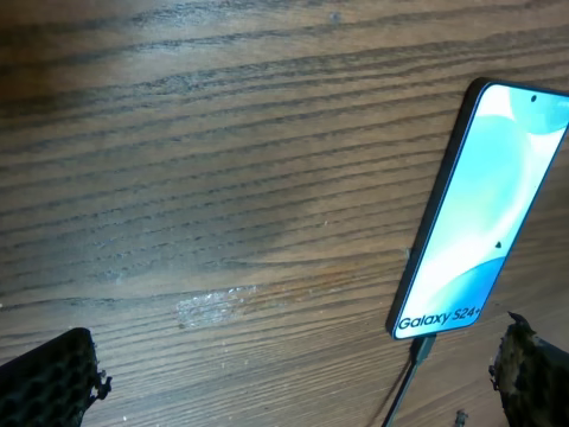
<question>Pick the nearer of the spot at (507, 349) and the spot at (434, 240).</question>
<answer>spot at (507, 349)</answer>
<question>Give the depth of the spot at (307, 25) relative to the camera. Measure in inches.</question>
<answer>5.5</answer>
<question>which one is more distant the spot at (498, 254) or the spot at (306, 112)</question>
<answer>spot at (498, 254)</answer>
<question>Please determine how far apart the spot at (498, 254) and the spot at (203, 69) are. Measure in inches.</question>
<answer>8.1</answer>
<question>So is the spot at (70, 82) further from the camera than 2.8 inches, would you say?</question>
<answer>yes</answer>
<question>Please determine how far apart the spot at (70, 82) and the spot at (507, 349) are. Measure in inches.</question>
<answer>5.5</answer>
